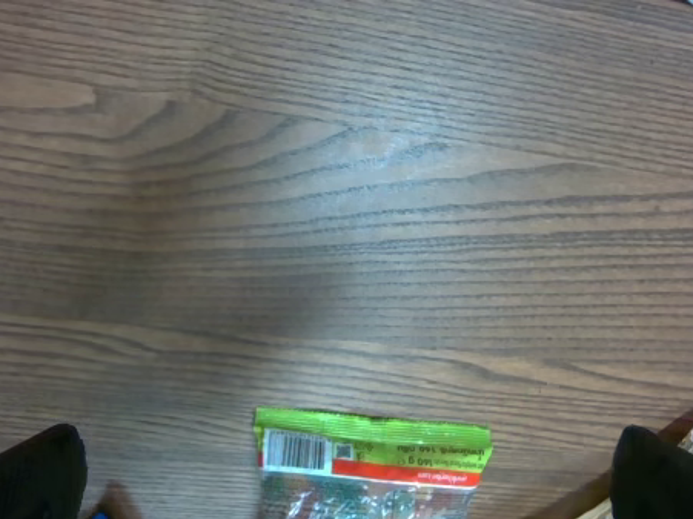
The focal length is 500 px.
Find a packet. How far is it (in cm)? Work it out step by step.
Position in the image: (371, 478)
Endpoints: (261, 479), (478, 479)
Span in pixels = 478 - 261 = 217 px
Physical span ≈ 12.6 cm
Distance = focal length * physical span / span in pixels = 500 * 12.6 / 217 = 29.0 cm
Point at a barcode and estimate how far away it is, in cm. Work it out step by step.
Position in the image: (295, 452)
Endpoints: (265, 449), (331, 454)
Span in pixels = sqrt((331 - 265)^2 + (454 - 449)^2) = 66 px
Physical span ≈ 3.6 cm
Distance = focal length * physical span / span in pixels = 500 * 3.6 / 66 = 27.3 cm
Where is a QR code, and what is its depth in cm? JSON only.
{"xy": [343, 447], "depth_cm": 28.1}
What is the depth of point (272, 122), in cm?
26.4
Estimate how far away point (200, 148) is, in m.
0.26
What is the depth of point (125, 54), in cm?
25.0
